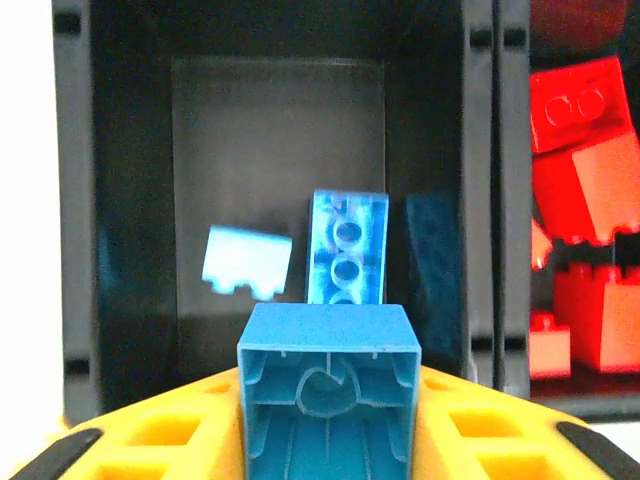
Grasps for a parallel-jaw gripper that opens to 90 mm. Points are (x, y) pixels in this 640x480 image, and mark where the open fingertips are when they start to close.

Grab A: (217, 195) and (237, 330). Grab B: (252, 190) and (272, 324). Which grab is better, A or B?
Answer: B

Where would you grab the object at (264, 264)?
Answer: [[253, 196], [265, 320]]

